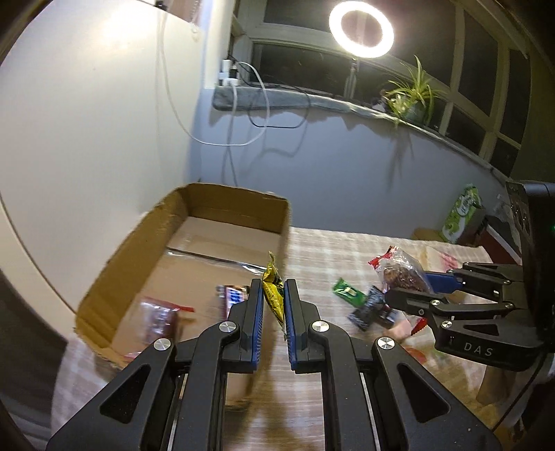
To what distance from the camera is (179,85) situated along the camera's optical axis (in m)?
0.393

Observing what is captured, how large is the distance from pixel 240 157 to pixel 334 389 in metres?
0.717

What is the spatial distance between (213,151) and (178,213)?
45.2 cm

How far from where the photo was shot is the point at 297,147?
0.665m

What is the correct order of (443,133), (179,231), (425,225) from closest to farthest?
1. (179,231)
2. (425,225)
3. (443,133)

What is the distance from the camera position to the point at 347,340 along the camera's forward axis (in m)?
0.070

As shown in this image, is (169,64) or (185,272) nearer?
(185,272)

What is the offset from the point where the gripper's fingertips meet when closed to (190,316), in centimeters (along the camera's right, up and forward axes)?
(-8.9, -5.8, 7.3)

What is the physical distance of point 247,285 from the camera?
248 millimetres

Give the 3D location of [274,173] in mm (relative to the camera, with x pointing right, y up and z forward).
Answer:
(2, 196, 726)

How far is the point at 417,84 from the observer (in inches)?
21.69

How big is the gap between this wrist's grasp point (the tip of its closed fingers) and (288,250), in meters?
0.177

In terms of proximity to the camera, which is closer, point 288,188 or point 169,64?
point 169,64

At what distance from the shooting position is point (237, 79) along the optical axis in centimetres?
61.9

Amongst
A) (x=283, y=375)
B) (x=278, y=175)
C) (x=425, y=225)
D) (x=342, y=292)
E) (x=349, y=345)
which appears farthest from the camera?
(x=425, y=225)

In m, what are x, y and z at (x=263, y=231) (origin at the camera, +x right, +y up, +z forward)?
(-0.015, -0.001, 0.326)

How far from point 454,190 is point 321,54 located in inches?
43.94

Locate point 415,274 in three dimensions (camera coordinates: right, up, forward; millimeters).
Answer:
(121, -38, 150)

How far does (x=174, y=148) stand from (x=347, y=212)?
66.1cm

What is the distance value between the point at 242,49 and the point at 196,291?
137.2 cm

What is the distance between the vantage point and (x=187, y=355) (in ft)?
0.213

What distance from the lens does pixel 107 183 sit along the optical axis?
23.8 cm

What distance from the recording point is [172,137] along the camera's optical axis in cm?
44.0

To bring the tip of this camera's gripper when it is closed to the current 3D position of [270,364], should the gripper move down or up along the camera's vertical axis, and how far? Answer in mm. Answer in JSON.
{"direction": "down", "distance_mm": 96}

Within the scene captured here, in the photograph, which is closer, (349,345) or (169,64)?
(349,345)

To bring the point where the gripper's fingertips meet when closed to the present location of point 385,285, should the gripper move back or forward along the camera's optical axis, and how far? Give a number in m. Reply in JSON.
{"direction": "forward", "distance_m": 0.025}

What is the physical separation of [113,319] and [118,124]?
0.895 ft
